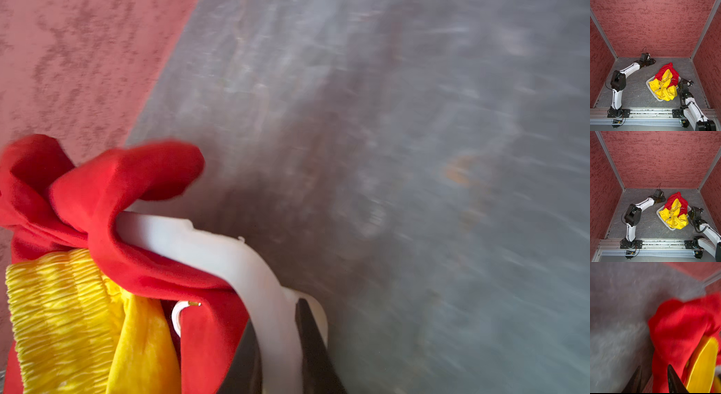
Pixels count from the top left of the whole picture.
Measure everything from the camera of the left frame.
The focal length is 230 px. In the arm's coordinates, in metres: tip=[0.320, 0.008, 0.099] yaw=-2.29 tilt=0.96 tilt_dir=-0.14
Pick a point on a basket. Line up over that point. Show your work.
Basket: at (200, 244)
Where the gripper would land: (349, 289)
Error right in the image ≈ -0.013 m
Error up in the image ≈ 0.026 m
Image right, in the arm's axes = (cos(yaw), sin(yaw)) = (cos(-2.29), sin(-2.29)) = (-0.659, -0.752)
Image up, in the arm's axes = (-sin(yaw), cos(yaw)) = (0.752, -0.659)
Move = error right × image right + error up × image up = -0.013 × (-0.659, -0.752) + 0.026 × (0.752, -0.659) = (0.028, -0.007) m
Goal = tip + move = (0.320, 0.008) + (0.028, -0.007) = (0.348, 0.001) m
Length of the move = √(0.028² + (-0.007)²) = 0.029 m
Lined up to begin with (within 0.02 m)? 0.029 ≥ 0.02, so no
